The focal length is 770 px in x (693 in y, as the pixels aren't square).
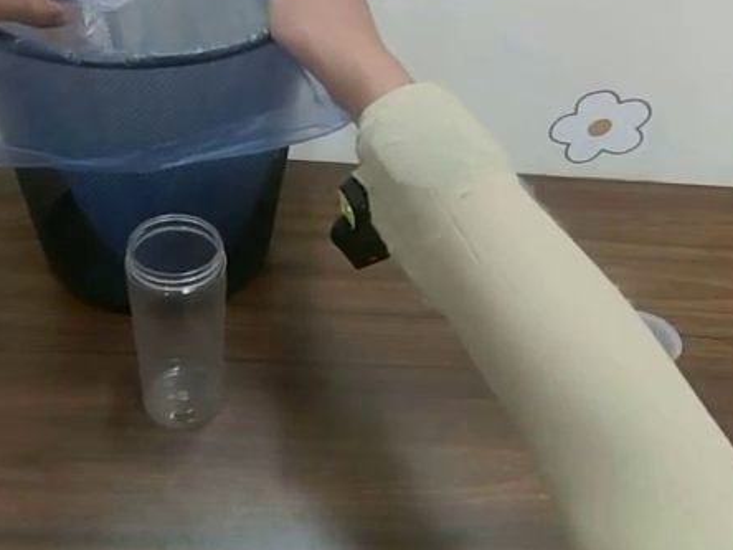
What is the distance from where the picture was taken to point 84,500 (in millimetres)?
473

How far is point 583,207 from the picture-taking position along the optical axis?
0.751 m

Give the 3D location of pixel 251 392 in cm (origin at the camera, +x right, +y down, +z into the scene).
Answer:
(-8.4, 9.4, 55.8)

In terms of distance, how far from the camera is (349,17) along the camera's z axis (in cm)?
38.1

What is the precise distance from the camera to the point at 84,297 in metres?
0.595

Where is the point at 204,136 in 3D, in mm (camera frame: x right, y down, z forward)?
(-95, -89, 434)

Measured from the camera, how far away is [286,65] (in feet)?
1.444

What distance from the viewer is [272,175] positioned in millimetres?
589

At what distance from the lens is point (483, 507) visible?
514 millimetres

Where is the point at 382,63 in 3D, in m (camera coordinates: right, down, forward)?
(0.008, -0.115, 0.372)

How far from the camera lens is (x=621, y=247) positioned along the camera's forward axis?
2.310 ft

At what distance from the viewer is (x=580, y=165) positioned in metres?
0.777
